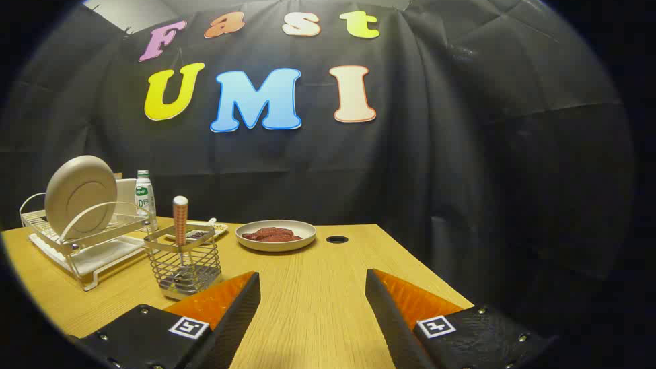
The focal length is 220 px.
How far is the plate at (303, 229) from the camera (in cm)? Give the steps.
Actual size ≈ 19.9 cm
Edge pixels: (235, 235), (315, 235)
Apparent size = 315 − 235 = 80 px
Depth = focal length × actual size / apparent size = 220 × 19.9 / 80 = 54.7 cm
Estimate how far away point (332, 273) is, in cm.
34.1
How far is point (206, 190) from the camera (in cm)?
75.1
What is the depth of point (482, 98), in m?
0.534
